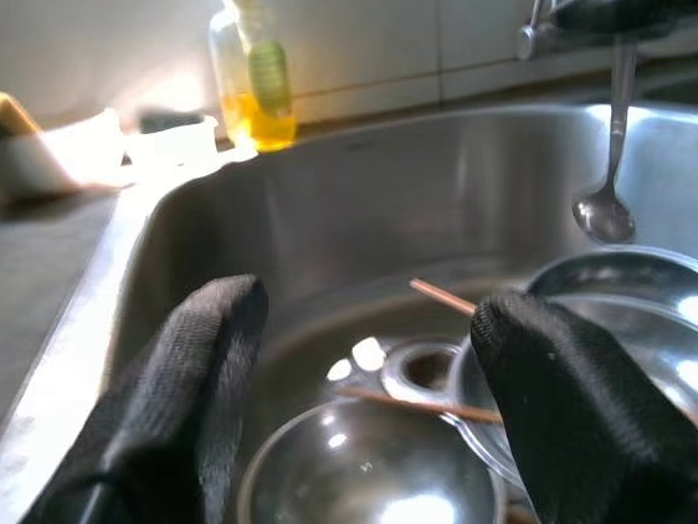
### Estimate the distance from the camera to the smaller steel bowl at 370,486. Use a full sentence.
Looking through the camera, the smaller steel bowl at 370,486 is about 30.6 centimeters away.

### Which is further into the scene, pixel 349,102 or pixel 54,406? Use a full sentence.
From the camera's viewpoint, the farther of pixel 349,102 and pixel 54,406 is pixel 349,102.

### What depth would a depth sensor at the camera report for pixel 480,247? Use a full sentence.
From the lens, pixel 480,247 is about 55.3 centimeters away.

### Please tell me whether pixel 0,393 or pixel 319,224 is farther from the camera. Use a full sentence.
As for pixel 0,393 and pixel 319,224, the farther away is pixel 319,224.

### Pixel 22,209 is how far from the camera? Use a full sentence.
From the lens, pixel 22,209 is about 41.5 centimeters away.

### What's the distance from my viewpoint to pixel 287,294? Use a full sentence.
From the lens, pixel 287,294 is about 52.1 centimeters away.

